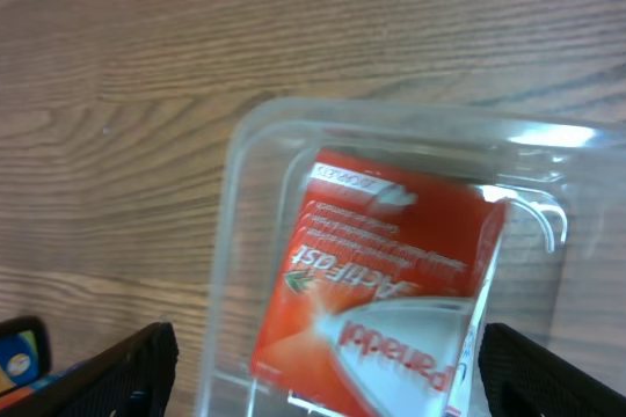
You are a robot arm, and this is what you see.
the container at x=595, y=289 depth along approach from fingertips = 7.0 cm
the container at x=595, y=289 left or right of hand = right
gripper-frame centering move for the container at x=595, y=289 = right 12.6 cm, then down 3.5 cm
